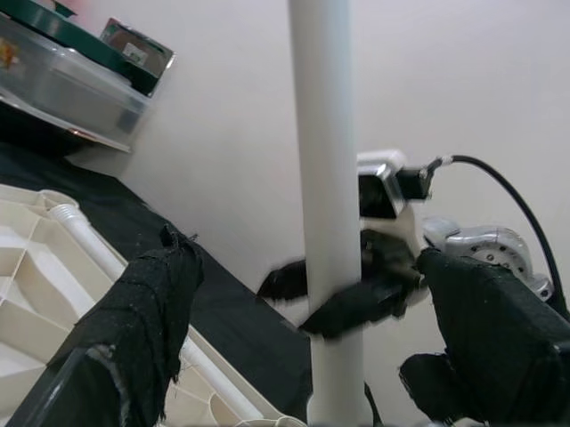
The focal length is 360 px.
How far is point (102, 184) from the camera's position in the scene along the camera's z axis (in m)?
0.870

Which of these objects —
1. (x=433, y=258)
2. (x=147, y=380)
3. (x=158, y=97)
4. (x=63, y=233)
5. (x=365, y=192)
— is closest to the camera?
(x=147, y=380)

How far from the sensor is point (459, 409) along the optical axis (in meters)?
0.082

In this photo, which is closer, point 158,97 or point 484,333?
point 484,333

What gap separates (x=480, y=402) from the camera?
7.8 centimetres

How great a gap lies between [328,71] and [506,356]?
13.7cm

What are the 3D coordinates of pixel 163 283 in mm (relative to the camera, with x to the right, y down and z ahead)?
(-26, 14, 75)

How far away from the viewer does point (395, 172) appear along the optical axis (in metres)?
0.252

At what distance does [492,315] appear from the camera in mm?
74

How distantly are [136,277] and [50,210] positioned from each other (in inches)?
19.83

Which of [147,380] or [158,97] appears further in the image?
[158,97]

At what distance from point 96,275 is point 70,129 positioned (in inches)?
19.04

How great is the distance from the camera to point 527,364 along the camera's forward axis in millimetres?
64

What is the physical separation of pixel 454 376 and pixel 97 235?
18.98 inches

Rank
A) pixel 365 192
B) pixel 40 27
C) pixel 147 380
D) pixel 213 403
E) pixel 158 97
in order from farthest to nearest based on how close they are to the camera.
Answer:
pixel 158 97 > pixel 40 27 > pixel 213 403 > pixel 365 192 > pixel 147 380

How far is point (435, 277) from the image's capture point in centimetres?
9.8

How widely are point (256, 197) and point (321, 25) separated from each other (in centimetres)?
67.2

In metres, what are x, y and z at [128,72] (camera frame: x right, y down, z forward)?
(-0.389, -0.343, 0.880)

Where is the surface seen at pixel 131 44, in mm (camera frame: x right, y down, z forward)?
(-398, -429, 916)

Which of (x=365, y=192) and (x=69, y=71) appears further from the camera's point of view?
(x=69, y=71)

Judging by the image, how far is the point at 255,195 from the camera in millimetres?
829

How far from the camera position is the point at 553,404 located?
0.202ft

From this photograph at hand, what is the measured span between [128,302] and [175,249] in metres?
0.024
